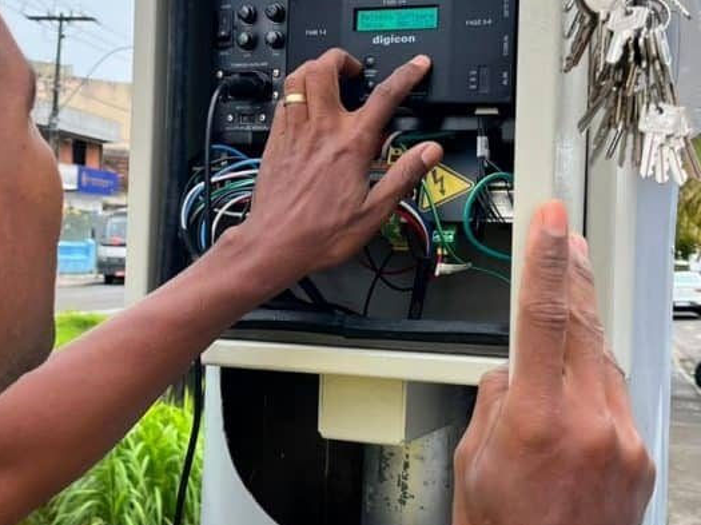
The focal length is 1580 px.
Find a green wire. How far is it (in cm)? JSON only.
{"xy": [449, 246], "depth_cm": 141.8}
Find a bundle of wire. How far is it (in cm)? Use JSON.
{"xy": [222, 197], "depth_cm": 146.5}
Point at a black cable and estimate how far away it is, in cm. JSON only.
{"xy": [198, 398], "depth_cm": 158.3}
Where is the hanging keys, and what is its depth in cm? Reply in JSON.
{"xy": [630, 63], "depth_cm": 116.8}
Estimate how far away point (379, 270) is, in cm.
148.2
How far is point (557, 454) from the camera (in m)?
1.06
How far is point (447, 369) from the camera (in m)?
1.32
